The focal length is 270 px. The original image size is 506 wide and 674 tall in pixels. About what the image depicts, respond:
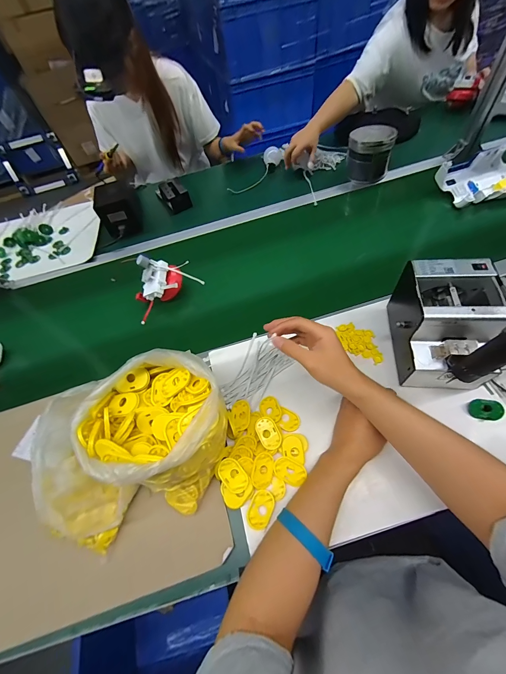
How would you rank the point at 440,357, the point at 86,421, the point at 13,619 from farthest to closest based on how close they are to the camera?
the point at 13,619 → the point at 440,357 → the point at 86,421

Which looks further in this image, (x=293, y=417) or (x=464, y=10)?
(x=464, y=10)

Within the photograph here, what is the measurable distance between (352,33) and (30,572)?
8.126 feet

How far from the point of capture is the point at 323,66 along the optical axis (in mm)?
1499

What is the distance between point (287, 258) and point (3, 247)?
971 millimetres

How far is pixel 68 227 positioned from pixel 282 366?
2.931 ft

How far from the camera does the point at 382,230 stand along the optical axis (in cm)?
92.5

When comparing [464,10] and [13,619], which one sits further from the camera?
[464,10]

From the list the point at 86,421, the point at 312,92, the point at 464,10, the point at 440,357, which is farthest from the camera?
the point at 312,92

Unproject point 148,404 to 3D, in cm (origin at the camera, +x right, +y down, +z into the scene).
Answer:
(-15.8, 10.2, 41.2)

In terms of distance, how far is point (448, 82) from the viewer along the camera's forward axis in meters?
0.957

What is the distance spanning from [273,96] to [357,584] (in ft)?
6.796

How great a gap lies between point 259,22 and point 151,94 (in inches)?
36.23

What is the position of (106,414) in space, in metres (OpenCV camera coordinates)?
(-0.214, 0.113, 0.400)

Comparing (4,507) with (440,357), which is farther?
(4,507)

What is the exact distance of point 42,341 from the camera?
99.1cm

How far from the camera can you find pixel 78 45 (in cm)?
67.7

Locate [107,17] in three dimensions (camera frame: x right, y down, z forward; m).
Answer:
(-0.367, -0.806, 0.691)

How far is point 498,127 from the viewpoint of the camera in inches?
37.13

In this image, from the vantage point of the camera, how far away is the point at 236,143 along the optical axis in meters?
0.909

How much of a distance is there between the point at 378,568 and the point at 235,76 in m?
2.029

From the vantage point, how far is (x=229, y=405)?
0.518 metres

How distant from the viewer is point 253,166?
111.0cm
